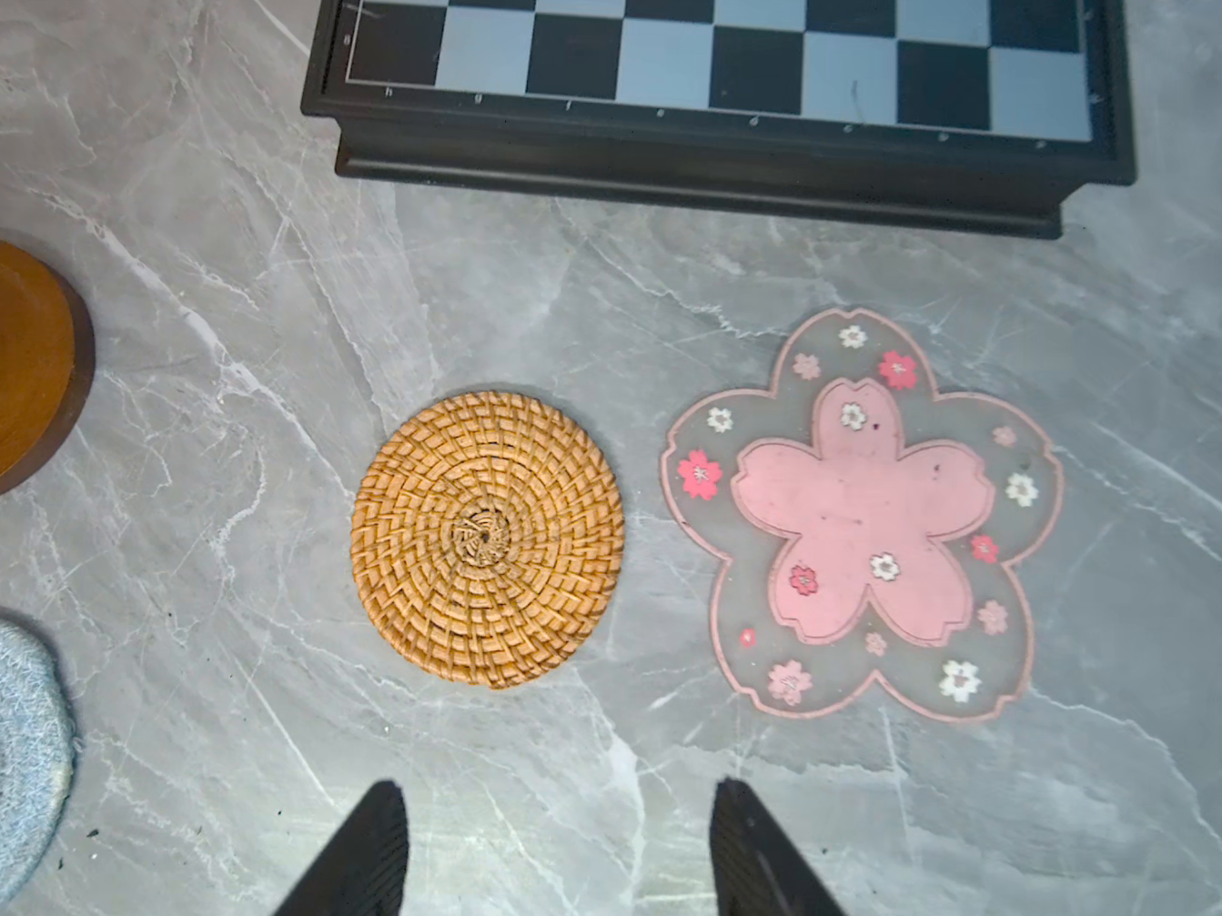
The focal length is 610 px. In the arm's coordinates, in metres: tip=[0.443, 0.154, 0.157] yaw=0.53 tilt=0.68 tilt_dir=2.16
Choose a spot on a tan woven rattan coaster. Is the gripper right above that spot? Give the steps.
Tan woven rattan coaster: pixel (489, 527)
Spot straight below the gripper: (567, 687)
Gap right in the picture ≈ -0.029 m
Gap up in the picture ≈ 0.057 m
Picture right, in the arm's axes = (cos(yaw), sin(yaw)) = (cos(0.53), sin(0.53)) = (0.863, 0.506)
Picture up, in the arm's axes = (-sin(yaw), cos(yaw)) = (-0.506, 0.863)
Move = gap right × picture right + gap up × picture up = -0.029 × (0.863, 0.506) + 0.057 × (-0.506, 0.863) = (-0.054, 0.035) m
Target = tip + move = (0.443, 0.154) + (-0.054, 0.035) = (0.389, 0.189) m
Distance to move = √((-0.054)² + 0.035²) = 0.064 m
Lined up (within 0.02 m)? 0.064 ≥ 0.02, so no
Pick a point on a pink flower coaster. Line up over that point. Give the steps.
Pink flower coaster: pixel (865, 492)
Spot straight below the gripper: (567, 687)
Gap right in the picture ≈ 0.119 m
Gap up in the picture ≈ 0.069 m
Picture right, in the arm's axes = (cos(yaw), sin(yaw)) = (cos(0.53), sin(0.53)) = (0.863, 0.506)
Picture up, in the arm's axes = (-sin(yaw), cos(yaw)) = (-0.506, 0.863)
Move = gap right × picture right + gap up × picture up = 0.119 × (0.863, 0.506) + 0.069 × (-0.506, 0.863) = (0.068, 0.120) m
Target = tip + move = (0.443, 0.154) + (0.068, 0.120) = (0.511, 0.274) m
Distance to move = √(0.068² + 0.120²) = 0.138 m
Lined up before moving (within 0.02 m)? 0.138 ≥ 0.02, so no
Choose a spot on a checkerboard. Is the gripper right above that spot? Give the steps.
Checkerboard: pixel (842, 30)
Spot straight below the gripper: (567, 687)
Gap right in the picture ≈ 0.111 m
Gap up in the picture ≈ 0.234 m
Picture right, in the arm's axes = (cos(yaw), sin(yaw)) = (cos(0.53), sin(0.53)) = (0.863, 0.506)
Picture up, in the arm's axes = (-sin(yaw), cos(yaw)) = (-0.506, 0.863)
Move = gap right × picture right + gap up × picture up = 0.111 × (0.863, 0.506) + 0.234 × (-0.506, 0.863) = (-0.023, 0.258) m
Target = tip + move = (0.443, 0.154) + (-0.023, 0.258) = (0.420, 0.412) m
Distance to move = √((-0.023)² + 0.258²) = 0.259 m
Lined up (within 0.02 m)? 0.259 ≥ 0.02, so no
